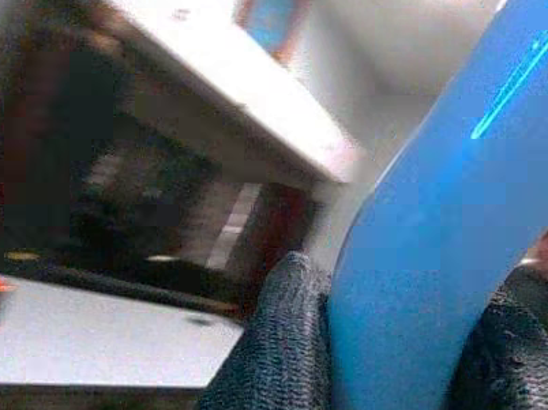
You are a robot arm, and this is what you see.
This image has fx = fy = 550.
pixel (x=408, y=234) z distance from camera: 7.1 centimeters
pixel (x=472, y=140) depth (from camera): 6.8 centimeters
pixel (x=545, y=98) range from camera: 6.6 centimeters
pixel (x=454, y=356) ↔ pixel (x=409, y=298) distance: 1.0 centimeters
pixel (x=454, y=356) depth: 7.0 centimeters
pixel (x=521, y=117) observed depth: 6.7 centimeters
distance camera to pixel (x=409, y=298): 7.0 centimeters
